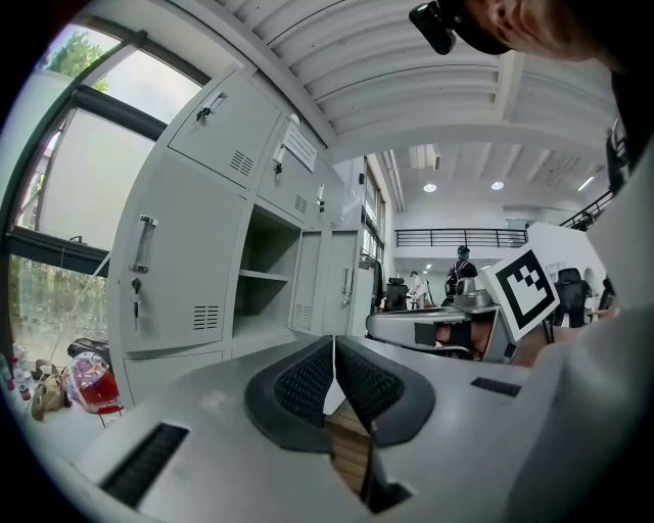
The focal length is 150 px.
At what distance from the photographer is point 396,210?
641.2cm

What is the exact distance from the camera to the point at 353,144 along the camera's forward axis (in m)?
1.46

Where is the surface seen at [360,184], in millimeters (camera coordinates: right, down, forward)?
(548, -1392, 2594)

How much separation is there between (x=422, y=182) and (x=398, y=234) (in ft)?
7.62

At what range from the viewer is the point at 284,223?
58.1 cm

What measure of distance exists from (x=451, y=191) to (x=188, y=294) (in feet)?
24.61

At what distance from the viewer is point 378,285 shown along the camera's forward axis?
8.758 feet

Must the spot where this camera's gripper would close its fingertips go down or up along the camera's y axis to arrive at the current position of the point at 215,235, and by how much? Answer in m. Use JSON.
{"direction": "up", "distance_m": 0.120}

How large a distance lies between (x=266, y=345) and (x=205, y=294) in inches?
11.10

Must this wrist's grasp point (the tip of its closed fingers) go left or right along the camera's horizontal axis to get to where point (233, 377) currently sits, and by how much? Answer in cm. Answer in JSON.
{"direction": "left", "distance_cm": 4.8}

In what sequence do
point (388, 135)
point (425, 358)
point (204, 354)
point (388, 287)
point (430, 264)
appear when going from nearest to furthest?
point (425, 358), point (204, 354), point (388, 135), point (388, 287), point (430, 264)

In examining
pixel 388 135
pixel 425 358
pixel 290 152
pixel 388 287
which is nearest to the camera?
pixel 425 358

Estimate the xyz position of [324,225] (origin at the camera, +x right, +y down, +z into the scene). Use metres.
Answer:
(-0.028, -0.189, 0.795)

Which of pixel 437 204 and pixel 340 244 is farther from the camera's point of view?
pixel 437 204

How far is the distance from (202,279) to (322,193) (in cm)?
66.6

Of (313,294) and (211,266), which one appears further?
(313,294)

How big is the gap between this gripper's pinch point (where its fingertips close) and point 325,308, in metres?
0.47

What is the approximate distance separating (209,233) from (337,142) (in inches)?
72.74

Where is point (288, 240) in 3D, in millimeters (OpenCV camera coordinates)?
(-191, -97, 700)

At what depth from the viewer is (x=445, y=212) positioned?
209.32 inches

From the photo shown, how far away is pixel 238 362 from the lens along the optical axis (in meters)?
0.06

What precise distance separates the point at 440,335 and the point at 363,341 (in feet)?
0.28

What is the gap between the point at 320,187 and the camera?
2.465 feet

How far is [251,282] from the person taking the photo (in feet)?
2.59

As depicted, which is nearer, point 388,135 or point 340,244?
point 340,244

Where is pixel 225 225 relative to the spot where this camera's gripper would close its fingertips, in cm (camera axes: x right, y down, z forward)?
(-28.8, -15.1, 25.4)

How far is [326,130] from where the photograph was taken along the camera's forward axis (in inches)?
54.37
